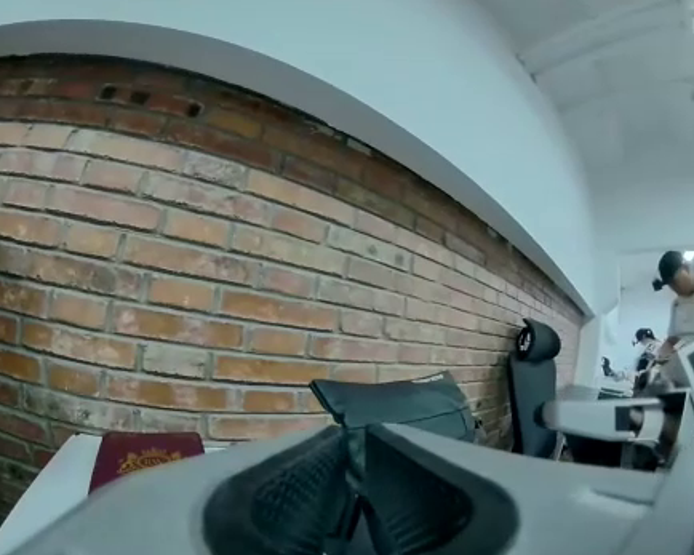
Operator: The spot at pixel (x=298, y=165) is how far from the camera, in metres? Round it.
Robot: 0.49
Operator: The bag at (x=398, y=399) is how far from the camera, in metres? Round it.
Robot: 0.29
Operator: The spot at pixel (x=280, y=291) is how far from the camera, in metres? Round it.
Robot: 0.46
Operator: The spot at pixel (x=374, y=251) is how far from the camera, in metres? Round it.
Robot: 0.57
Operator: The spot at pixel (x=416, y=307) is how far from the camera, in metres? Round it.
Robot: 0.62
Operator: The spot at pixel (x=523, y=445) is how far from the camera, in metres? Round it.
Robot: 0.61
